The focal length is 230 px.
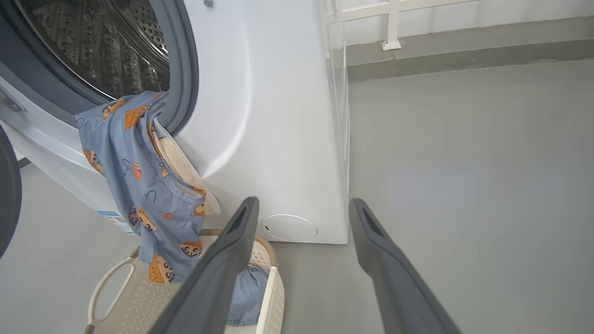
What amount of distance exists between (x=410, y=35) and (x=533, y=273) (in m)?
0.93

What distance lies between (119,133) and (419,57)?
90.6cm

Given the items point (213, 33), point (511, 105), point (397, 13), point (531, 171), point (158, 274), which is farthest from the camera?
point (397, 13)

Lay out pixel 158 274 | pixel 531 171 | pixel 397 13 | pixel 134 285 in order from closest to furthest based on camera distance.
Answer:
pixel 158 274, pixel 134 285, pixel 531 171, pixel 397 13

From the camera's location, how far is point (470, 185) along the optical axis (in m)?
0.48

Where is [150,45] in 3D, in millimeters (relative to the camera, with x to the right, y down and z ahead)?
(-342, -283, 527)

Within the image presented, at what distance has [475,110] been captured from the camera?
0.64 metres

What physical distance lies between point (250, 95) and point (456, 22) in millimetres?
1064

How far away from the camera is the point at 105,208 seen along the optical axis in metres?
0.49

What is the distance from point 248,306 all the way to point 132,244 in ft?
1.34

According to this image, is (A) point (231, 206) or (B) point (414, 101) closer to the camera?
(A) point (231, 206)

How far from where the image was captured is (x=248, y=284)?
37.6 centimetres

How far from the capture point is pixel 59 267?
58.3cm

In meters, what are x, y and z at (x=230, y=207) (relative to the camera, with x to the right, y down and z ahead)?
(-0.114, 0.072, 0.398)

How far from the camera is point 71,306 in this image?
1.611 feet

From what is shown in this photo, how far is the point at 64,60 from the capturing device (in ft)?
1.13

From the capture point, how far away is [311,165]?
292 millimetres

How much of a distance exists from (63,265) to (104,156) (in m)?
0.52

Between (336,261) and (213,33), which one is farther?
(336,261)

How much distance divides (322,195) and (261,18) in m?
0.23

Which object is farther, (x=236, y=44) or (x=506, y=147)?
(x=506, y=147)

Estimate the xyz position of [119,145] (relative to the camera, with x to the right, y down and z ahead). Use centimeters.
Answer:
(-25.0, -2.8, 31.8)

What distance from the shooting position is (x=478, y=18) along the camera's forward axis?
0.86m
